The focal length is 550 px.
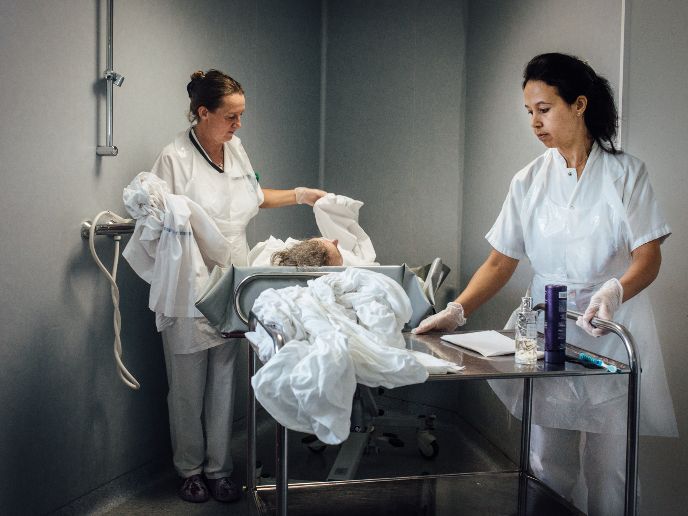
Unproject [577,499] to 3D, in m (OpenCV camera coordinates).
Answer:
(0.76, 0.79, 1.83)

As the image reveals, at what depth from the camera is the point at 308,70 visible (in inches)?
137

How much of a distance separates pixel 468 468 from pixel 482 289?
1160mm

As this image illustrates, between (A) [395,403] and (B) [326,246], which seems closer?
(B) [326,246]

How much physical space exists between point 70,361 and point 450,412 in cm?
211

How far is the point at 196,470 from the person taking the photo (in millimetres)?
2279

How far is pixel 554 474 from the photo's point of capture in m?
1.79

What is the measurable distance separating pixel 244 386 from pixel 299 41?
208 cm

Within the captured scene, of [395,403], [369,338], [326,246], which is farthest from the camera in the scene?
[395,403]

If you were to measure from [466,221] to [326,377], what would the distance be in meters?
2.26

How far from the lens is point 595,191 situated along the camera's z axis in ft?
5.52

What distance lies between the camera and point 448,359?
139 centimetres

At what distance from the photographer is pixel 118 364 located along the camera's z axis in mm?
2107

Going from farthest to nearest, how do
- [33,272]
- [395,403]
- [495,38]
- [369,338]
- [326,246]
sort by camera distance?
[395,403] → [495,38] → [326,246] → [33,272] → [369,338]

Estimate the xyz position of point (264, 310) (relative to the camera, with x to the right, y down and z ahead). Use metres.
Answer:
(-0.19, 0.12, 1.31)

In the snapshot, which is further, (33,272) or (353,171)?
(353,171)

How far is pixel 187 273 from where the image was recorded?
79.4 inches

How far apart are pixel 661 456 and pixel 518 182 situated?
3.52 feet

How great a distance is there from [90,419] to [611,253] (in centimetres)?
193

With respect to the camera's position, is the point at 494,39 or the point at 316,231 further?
the point at 316,231

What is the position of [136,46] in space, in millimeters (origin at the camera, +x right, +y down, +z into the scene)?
(-848, -867, 2246)

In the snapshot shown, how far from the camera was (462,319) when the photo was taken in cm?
177

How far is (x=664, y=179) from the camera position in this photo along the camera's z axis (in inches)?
75.7
